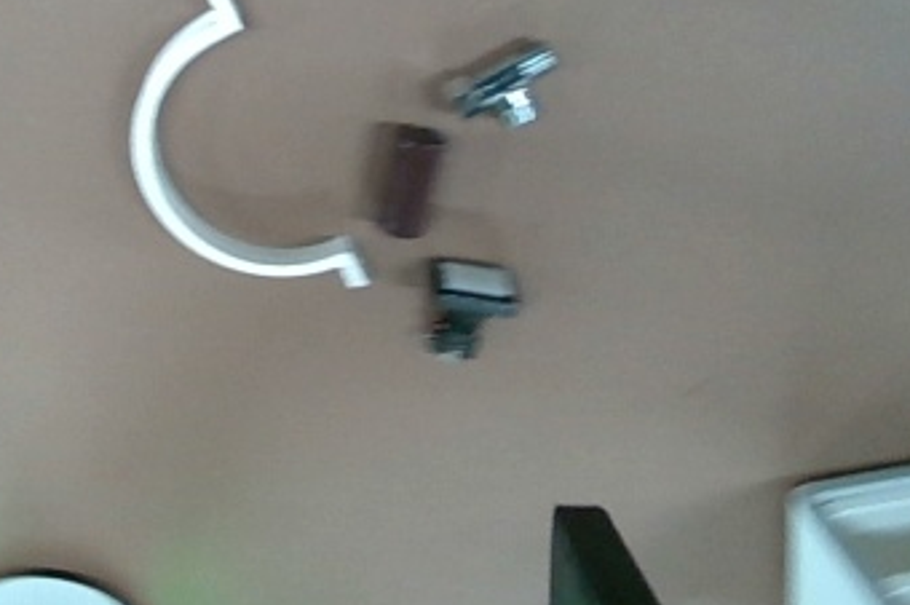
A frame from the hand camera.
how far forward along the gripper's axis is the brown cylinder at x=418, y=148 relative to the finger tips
42.3 centimetres
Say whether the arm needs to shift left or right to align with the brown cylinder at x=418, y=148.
Right
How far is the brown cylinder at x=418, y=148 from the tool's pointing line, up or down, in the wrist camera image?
Up 3.8 centimetres
